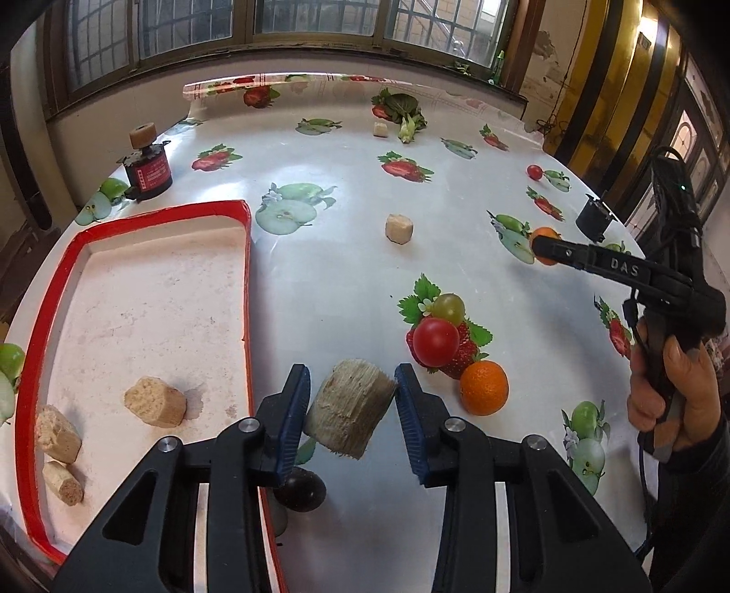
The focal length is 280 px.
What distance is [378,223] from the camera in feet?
0.889

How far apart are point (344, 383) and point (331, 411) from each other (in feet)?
0.039

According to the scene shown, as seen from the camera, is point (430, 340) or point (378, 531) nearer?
point (378, 531)

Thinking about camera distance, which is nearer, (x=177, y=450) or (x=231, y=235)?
(x=177, y=450)

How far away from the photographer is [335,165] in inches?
13.24

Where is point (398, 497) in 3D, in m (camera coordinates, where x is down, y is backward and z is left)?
(0.115, -0.133, -0.027)

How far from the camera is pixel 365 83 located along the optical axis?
1.483 feet

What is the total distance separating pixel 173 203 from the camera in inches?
10.45

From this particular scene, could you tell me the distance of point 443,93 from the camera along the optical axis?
0.464 m

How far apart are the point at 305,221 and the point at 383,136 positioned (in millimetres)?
277

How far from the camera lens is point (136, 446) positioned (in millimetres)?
121

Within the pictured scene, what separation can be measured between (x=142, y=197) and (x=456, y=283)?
14.61 inches

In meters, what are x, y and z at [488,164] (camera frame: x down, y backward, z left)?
(-0.249, -0.431, -0.253)

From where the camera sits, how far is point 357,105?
483mm

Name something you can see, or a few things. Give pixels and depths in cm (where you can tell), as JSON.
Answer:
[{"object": "red tomato", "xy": [435, 342], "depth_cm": 17.2}, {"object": "green grape", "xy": [449, 308], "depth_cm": 19.4}, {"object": "table", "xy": [328, 273], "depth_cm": 22.5}, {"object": "red tray", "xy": [248, 273]}, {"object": "dark plum", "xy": [301, 490], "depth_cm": 11.4}]

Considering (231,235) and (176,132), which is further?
(176,132)

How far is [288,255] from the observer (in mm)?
232

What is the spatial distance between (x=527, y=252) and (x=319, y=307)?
0.831 feet
